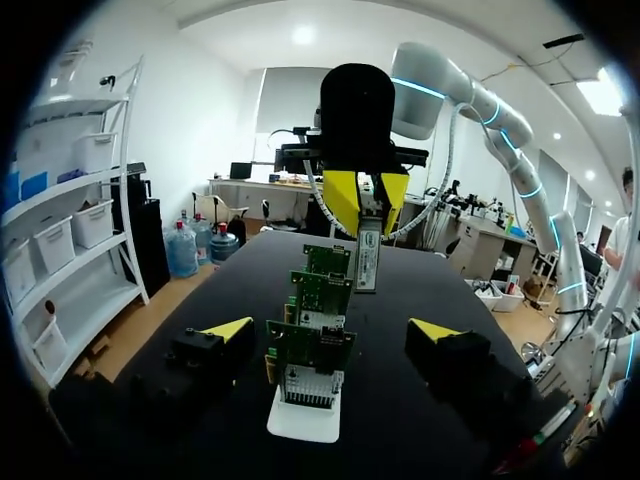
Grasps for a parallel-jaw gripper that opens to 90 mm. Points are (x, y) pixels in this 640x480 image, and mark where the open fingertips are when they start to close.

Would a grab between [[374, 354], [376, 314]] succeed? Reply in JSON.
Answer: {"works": false, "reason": "misses"}

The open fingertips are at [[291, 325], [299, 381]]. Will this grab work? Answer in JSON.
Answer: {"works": true}

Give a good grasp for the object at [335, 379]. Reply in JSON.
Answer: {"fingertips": [[264, 337], [345, 373]]}

